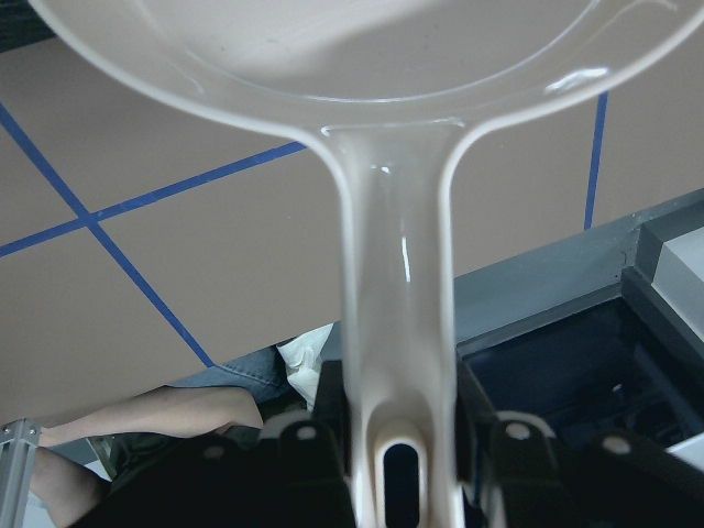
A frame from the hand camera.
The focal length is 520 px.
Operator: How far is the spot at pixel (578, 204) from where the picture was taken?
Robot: 58.6 cm.
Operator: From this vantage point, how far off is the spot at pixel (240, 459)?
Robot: 10.3 cm.
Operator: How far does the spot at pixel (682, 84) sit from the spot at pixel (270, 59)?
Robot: 49.2 cm.
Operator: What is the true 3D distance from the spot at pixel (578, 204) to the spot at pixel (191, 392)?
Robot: 68.8 cm.
